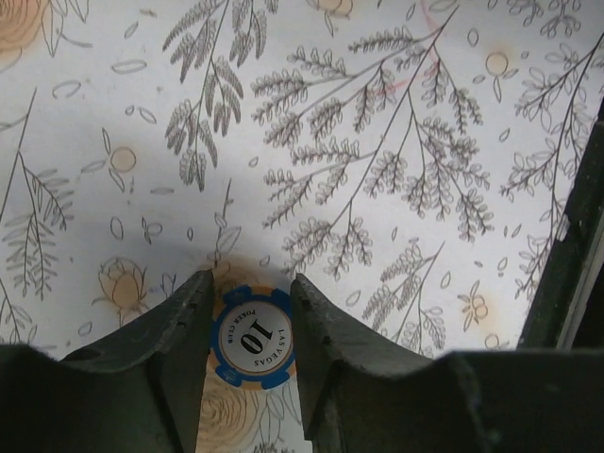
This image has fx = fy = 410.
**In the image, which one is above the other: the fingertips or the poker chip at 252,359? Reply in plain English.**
In the image, the fingertips are above the poker chip at 252,359.

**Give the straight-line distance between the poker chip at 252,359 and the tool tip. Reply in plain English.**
Measured at the fingertips, my distance to the poker chip at 252,359 is 2.8 centimeters.

